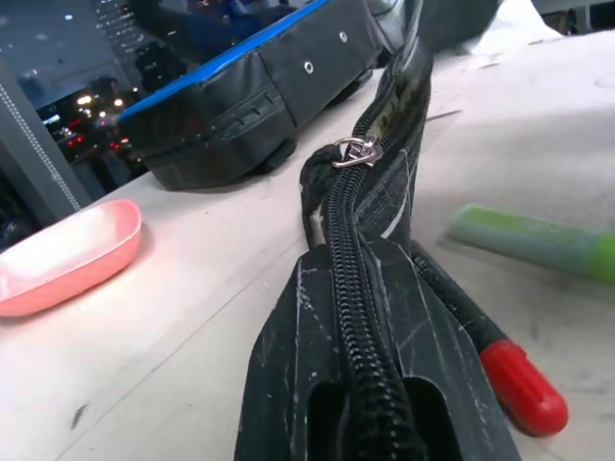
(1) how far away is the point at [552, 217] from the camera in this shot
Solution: The estimated depth of the point at [552, 217] from the camera is 23.0 centimeters.
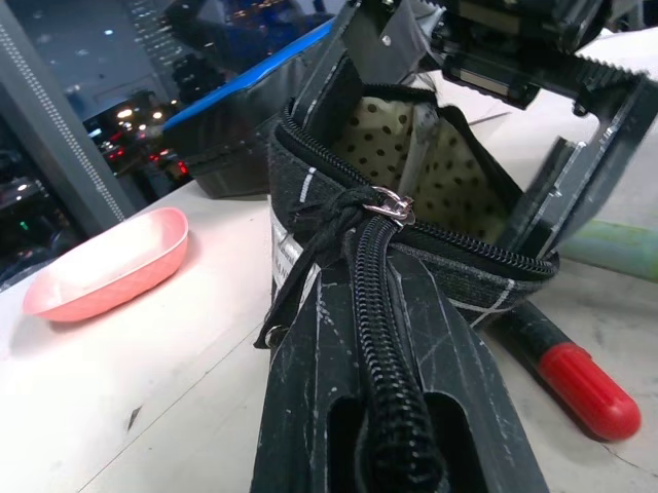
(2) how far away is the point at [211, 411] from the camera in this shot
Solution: The estimated depth of the point at [211, 411] from the camera is 20.7 centimeters.
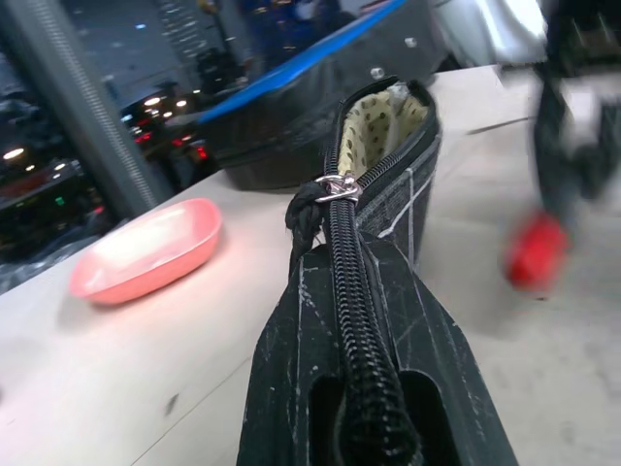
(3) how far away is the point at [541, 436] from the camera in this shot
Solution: The estimated depth of the point at [541, 436] from the camera is 14.2 centimeters.
